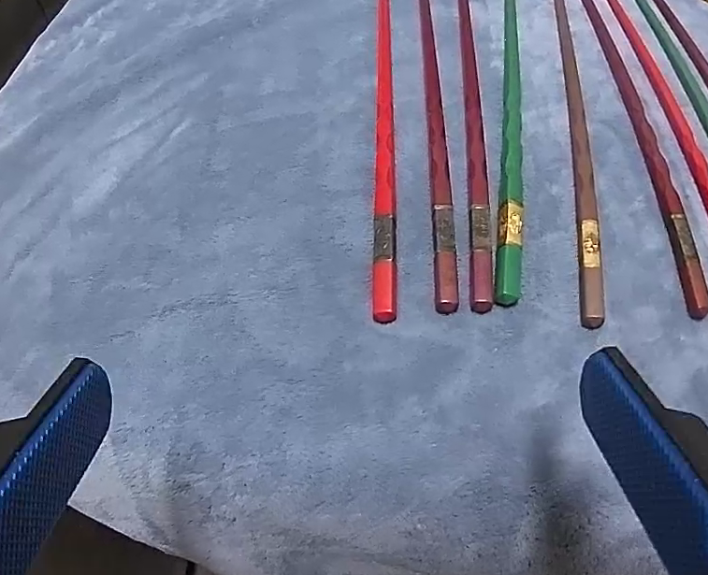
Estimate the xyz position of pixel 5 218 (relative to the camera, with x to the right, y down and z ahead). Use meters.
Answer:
(-0.162, -0.026, 0.232)

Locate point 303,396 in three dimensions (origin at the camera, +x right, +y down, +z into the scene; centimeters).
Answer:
(-1.5, 3.4, 17.7)

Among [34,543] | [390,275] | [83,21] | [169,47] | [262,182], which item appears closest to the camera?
[34,543]

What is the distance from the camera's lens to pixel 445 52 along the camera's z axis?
9.98 inches

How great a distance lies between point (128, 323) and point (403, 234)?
4.11 inches

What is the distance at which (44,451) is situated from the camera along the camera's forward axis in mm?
87

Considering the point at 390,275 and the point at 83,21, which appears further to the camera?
the point at 83,21

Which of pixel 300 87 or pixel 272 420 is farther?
pixel 300 87

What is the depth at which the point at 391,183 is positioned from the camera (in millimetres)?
213

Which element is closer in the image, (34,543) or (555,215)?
(34,543)

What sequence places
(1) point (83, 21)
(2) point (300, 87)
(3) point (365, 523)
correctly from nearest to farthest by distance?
(3) point (365, 523)
(2) point (300, 87)
(1) point (83, 21)

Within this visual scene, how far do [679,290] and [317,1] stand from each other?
0.24 meters

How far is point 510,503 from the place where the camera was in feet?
0.50

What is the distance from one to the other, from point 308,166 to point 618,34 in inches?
6.95

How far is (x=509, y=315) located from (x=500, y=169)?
6.1 centimetres

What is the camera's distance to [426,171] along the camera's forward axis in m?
0.22

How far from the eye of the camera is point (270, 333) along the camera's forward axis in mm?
190

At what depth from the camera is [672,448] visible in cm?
8.1

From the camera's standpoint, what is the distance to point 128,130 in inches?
9.89

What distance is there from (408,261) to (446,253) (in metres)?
0.01

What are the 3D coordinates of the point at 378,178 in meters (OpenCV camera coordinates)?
(0.009, -0.041, 0.215)

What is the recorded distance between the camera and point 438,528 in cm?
15.2

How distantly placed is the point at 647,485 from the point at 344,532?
0.09 metres
